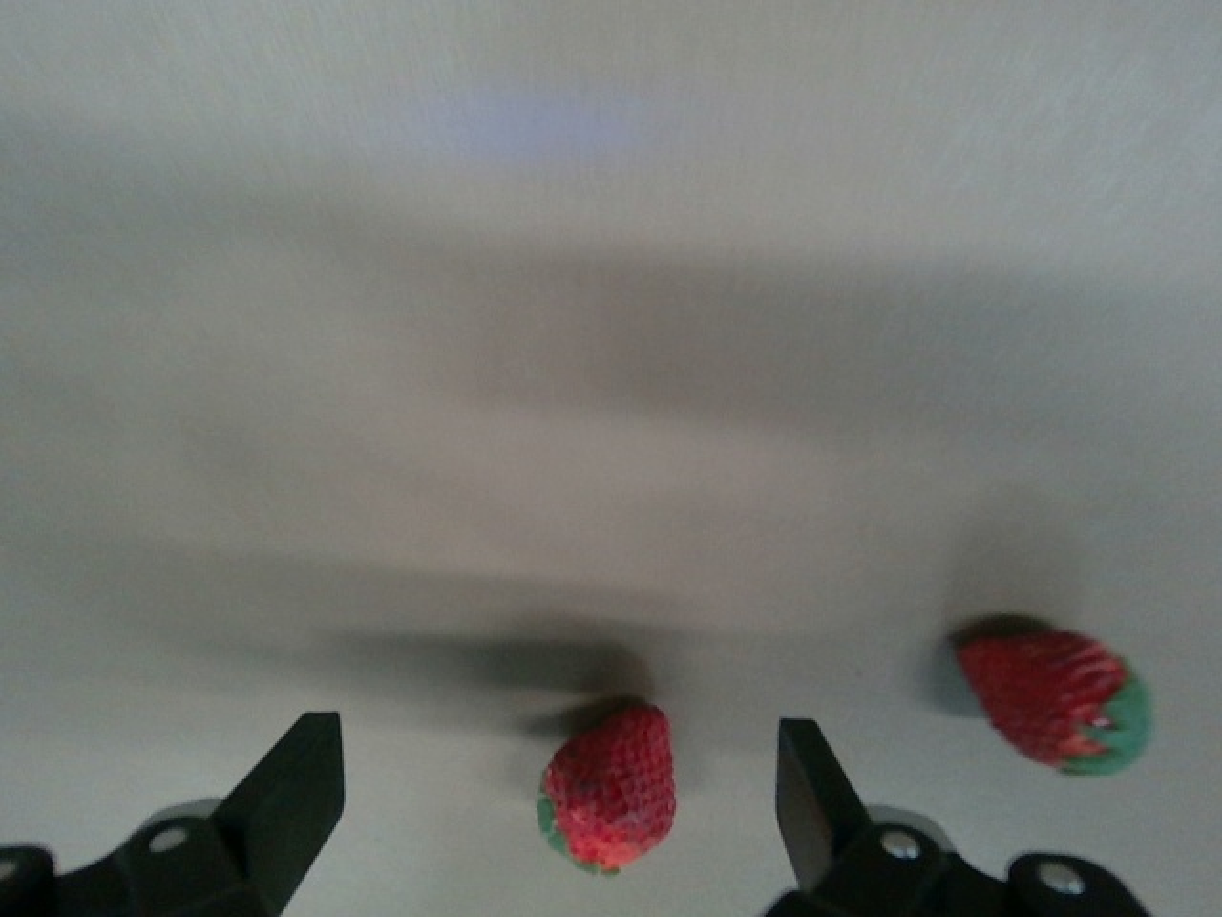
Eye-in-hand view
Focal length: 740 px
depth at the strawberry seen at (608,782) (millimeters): 165
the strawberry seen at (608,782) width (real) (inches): 1.3
